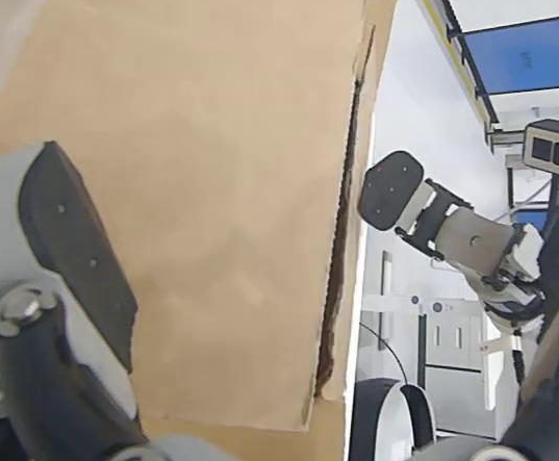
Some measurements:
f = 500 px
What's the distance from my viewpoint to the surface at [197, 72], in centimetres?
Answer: 18.6
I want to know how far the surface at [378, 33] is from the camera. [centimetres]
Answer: 40.7
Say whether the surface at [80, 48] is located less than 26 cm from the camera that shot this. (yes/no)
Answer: Yes.
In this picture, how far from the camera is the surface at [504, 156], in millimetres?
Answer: 6209
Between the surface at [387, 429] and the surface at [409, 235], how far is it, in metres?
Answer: 1.786
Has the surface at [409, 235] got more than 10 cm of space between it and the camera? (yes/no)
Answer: Yes.
